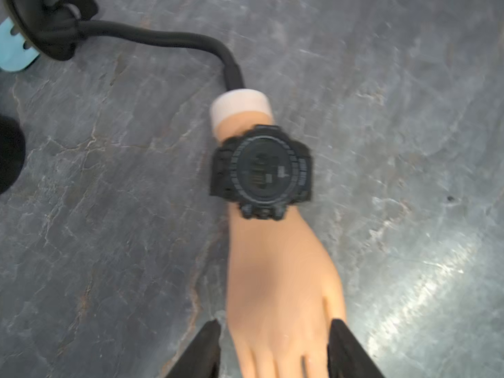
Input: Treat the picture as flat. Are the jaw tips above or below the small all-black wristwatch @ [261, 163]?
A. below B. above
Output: A. below
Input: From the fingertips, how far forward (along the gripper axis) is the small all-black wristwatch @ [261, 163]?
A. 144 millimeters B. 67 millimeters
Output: B. 67 millimeters
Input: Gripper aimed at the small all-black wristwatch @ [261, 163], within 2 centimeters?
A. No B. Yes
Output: A. No
